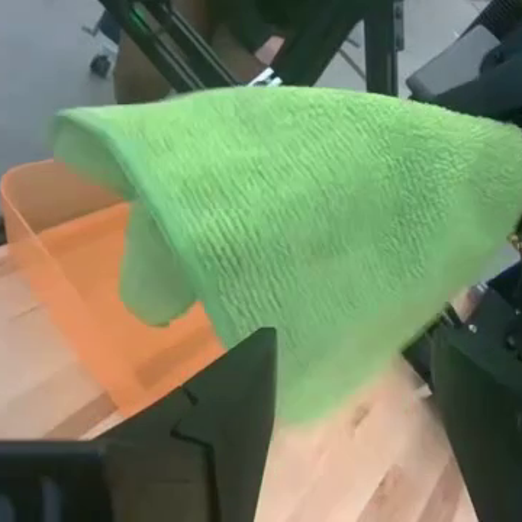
Input: How far would the fingers have to move in a straight line to touch the green towel at [329, 202]? (Unit: cm) A rough figure will do.
Output: 4 centimetres
Input: Along the tool's pointing axis, how far past the tip is the orange tray at [65, 216]? (Unit: cm) A rough figure will do.
Output: 25 centimetres
Input: which way to nudge the arm for the orange tray at [65, 216], left or right
Output: left
